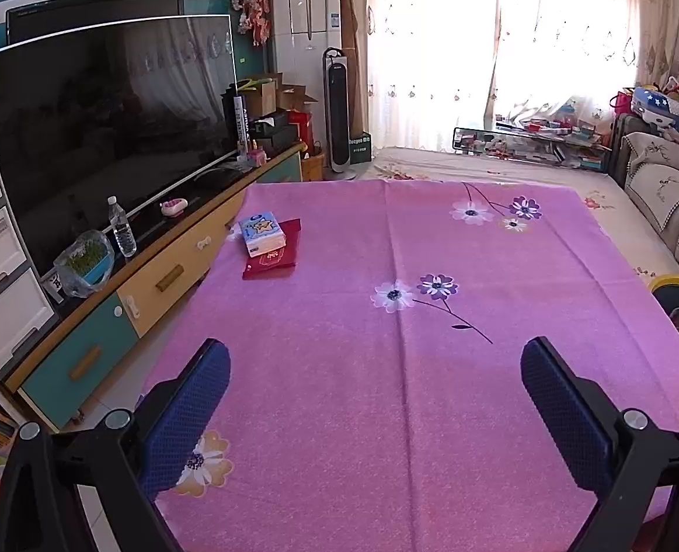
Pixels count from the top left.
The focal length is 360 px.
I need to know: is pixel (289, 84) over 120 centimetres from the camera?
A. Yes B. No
A. Yes
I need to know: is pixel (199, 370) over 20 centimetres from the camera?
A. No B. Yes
A. No
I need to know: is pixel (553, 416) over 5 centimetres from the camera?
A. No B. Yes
B. Yes
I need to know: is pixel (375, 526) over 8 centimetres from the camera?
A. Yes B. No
A. Yes
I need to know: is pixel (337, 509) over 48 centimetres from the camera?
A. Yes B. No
B. No
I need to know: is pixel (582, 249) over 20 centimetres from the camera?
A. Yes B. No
A. Yes
